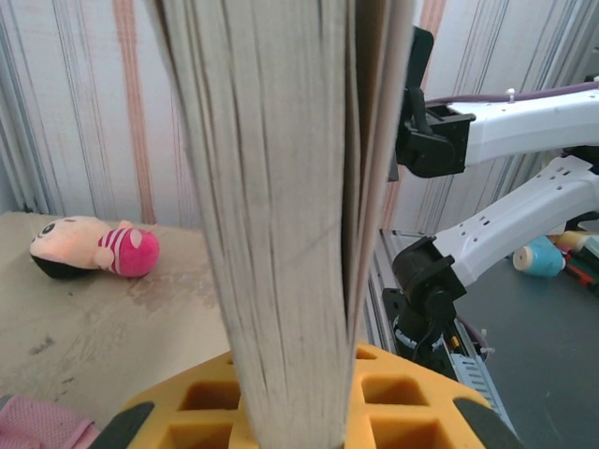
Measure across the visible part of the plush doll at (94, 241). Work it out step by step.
Physical size ≈ 8.1 cm
Edge pixels: (94, 218), (95, 269)
Size in the image = √((95 − 94)² + (269 − 218)²) = 51 px
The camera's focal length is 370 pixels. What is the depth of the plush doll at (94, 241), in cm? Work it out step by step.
Distance = focal length × physical size / size in the image = 370 × 8.1 / 51 = 58.8 cm
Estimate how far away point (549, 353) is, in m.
0.54
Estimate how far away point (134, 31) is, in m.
0.64
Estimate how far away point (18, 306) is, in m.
0.52
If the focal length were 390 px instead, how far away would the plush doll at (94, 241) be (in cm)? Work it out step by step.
Distance = focal length × physical size / size in the image = 390 × 8.1 / 51 = 61.9 cm
